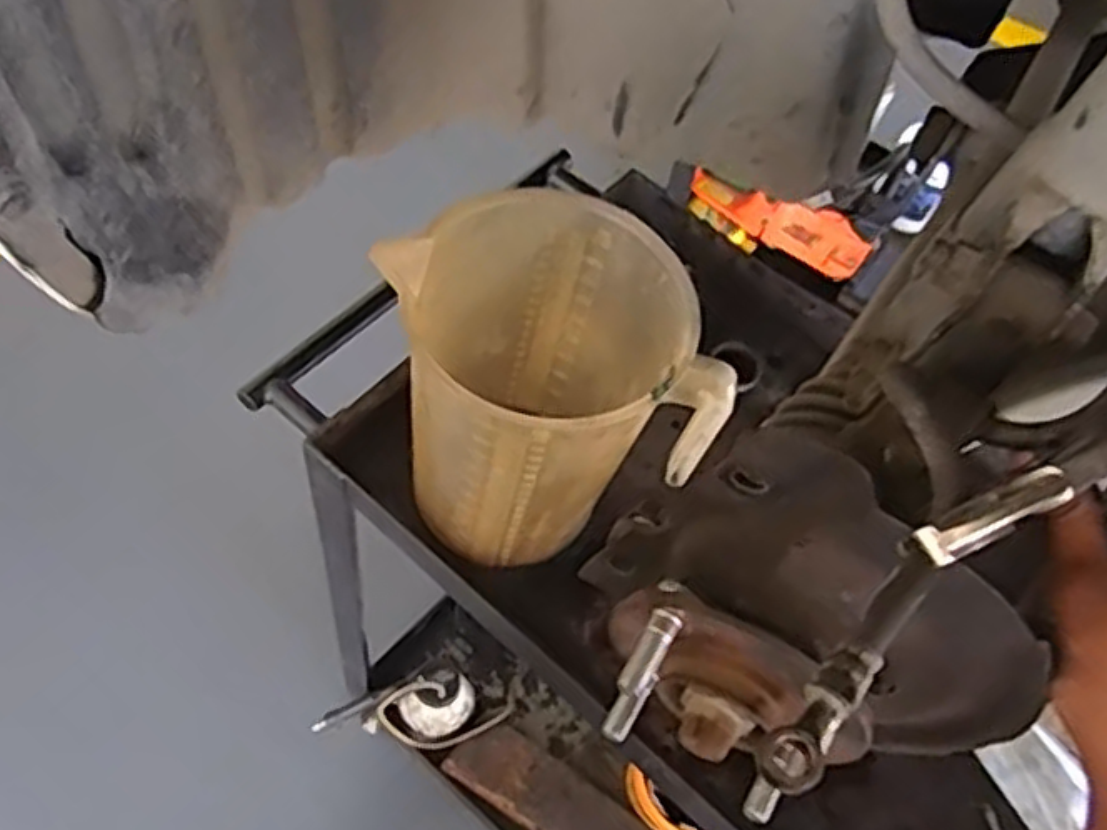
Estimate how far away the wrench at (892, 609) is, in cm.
27.6
